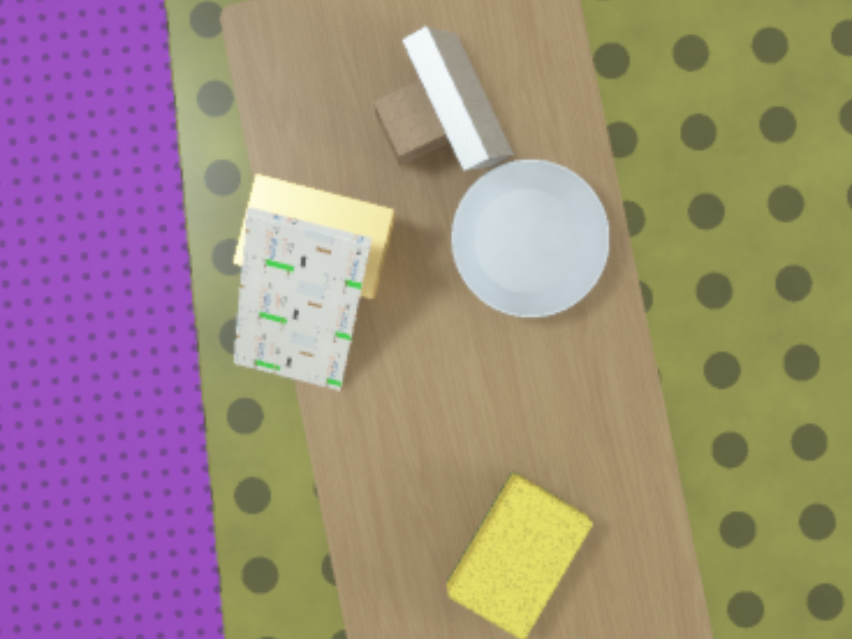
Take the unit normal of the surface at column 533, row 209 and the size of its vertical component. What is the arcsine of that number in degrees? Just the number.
90
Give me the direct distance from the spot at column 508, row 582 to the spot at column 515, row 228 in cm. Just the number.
25.4
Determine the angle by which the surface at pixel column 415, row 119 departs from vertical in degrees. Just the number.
90
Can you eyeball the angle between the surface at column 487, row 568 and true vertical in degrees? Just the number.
90
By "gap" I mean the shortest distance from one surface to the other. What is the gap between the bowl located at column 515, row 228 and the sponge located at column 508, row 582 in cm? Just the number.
11.4
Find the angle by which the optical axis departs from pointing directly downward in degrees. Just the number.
1
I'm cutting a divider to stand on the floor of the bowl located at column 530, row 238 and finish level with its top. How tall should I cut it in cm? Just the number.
2.6
